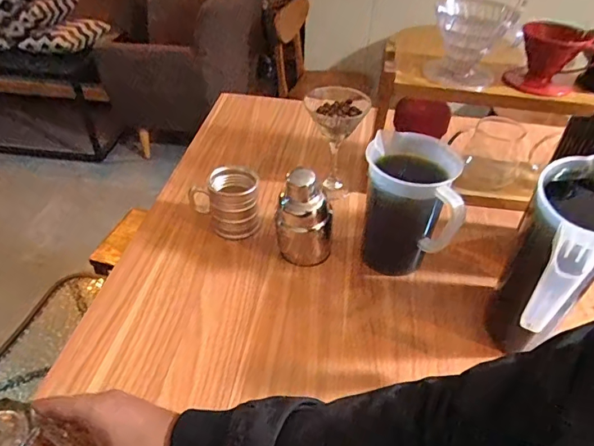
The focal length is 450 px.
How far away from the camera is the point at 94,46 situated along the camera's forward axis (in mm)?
2493

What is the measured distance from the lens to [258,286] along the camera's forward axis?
24.38 inches

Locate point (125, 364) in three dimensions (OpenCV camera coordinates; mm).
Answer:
(-204, 169, 529)

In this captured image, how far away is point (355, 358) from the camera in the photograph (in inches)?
21.40

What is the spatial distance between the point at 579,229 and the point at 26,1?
2.711 meters

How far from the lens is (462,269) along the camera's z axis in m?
0.656

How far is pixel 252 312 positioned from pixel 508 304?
32.7cm

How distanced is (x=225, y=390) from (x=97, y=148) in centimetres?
240.6

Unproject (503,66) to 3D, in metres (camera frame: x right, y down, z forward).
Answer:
(0.305, -0.229, 0.682)

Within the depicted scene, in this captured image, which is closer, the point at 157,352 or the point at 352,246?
the point at 157,352

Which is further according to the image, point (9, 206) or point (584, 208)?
point (9, 206)

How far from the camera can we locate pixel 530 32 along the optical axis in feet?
2.022

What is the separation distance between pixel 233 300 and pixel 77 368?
0.201 metres

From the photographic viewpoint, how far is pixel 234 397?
0.502m

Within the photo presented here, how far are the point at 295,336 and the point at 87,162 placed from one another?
239.5cm

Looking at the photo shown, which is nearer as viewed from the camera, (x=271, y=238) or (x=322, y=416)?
(x=322, y=416)

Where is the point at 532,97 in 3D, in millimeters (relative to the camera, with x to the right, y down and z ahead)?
(342, -181, 665)

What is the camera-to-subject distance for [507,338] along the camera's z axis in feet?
1.858

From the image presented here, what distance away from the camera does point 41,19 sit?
237.0 cm

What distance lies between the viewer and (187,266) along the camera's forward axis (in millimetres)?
642

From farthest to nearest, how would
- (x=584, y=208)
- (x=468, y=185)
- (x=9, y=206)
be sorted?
(x=9, y=206) > (x=468, y=185) > (x=584, y=208)

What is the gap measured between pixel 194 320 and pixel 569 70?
629 mm

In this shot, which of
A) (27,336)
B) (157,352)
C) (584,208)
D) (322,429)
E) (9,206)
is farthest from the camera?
(9,206)
